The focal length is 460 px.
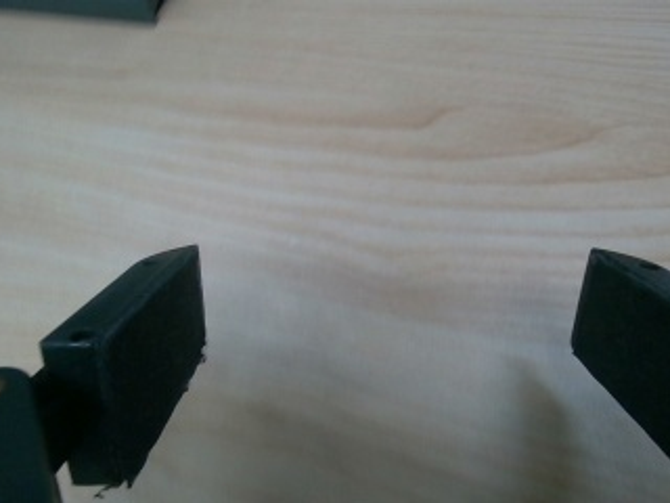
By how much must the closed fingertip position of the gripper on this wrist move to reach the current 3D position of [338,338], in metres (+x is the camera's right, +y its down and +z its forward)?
(-0.010, 0.017, 0.010)

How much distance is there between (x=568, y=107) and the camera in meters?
0.161

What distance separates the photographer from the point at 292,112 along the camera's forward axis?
0.563 feet

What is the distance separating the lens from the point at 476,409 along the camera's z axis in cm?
11.0

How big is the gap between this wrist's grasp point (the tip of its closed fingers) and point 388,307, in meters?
0.016

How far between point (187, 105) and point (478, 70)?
0.114m

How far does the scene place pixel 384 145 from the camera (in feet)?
0.519

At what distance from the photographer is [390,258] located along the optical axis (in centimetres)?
13.1

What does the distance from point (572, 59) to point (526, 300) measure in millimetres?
109

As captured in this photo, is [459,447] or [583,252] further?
[583,252]

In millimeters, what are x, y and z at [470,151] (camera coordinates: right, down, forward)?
(45, -33, 151)

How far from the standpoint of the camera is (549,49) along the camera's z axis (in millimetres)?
179

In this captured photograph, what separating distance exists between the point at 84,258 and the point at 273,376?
7.3cm

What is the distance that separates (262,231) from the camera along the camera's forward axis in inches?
5.62

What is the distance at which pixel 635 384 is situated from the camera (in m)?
0.077

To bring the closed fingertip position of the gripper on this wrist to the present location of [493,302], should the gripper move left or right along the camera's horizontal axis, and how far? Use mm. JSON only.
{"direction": "right", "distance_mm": 33}

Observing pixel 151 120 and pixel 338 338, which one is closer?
pixel 338 338

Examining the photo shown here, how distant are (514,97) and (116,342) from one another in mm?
154

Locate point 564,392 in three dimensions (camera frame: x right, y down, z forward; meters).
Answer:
(0.056, 0.035, 0.110)

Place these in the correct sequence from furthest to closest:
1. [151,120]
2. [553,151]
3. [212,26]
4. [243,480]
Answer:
[212,26] > [151,120] > [553,151] > [243,480]

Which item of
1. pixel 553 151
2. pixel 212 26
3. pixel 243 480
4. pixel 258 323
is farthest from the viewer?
pixel 212 26

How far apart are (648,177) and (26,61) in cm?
25.3

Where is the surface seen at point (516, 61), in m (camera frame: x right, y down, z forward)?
(0.071, -0.074, 0.176)

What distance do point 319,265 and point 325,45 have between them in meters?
0.108

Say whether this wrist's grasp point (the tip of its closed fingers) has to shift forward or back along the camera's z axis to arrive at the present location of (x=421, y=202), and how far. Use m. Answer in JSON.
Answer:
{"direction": "forward", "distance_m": 0.029}

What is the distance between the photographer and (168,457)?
110mm

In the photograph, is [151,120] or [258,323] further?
[151,120]
